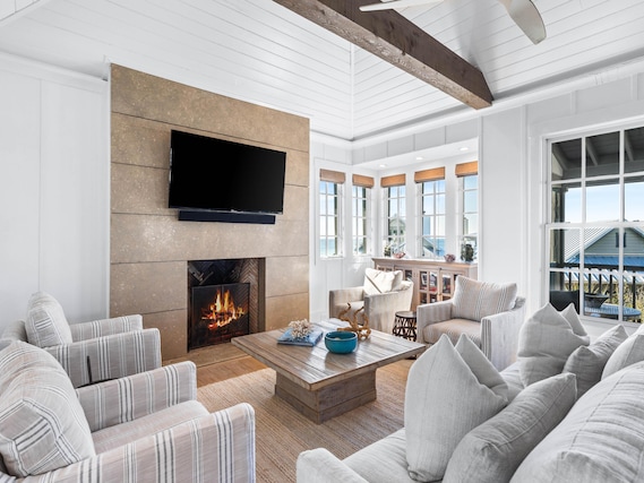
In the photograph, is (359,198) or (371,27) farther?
(359,198)

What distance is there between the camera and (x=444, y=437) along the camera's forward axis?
107 cm

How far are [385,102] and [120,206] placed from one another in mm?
3033

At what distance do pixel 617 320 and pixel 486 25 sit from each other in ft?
9.21

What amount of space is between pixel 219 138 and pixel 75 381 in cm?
253

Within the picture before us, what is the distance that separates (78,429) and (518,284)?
381 centimetres

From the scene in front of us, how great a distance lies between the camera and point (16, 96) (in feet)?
9.96

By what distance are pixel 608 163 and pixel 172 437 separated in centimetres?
393

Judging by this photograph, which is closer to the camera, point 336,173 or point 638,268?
point 638,268

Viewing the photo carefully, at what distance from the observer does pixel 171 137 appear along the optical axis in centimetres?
342

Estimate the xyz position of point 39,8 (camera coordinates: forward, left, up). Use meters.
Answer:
(2.62, 1.96, 1.62)

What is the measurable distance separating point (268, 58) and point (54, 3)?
1.60 meters

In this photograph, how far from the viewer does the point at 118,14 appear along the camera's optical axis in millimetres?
2784

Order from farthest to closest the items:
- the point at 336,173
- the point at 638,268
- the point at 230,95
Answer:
the point at 336,173 > the point at 230,95 > the point at 638,268

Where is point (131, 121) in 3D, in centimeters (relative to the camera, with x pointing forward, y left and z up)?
(333, 169, 107)

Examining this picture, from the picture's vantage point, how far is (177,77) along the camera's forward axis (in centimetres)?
353

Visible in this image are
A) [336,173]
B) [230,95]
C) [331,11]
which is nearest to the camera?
[331,11]

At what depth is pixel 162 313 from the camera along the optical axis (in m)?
3.54

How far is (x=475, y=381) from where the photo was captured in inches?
43.1

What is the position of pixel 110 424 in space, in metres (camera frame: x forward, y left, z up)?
(1.75, 0.98, -0.85)

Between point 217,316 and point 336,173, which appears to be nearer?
point 217,316

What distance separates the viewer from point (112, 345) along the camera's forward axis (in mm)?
2340

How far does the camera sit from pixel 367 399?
2.72 m
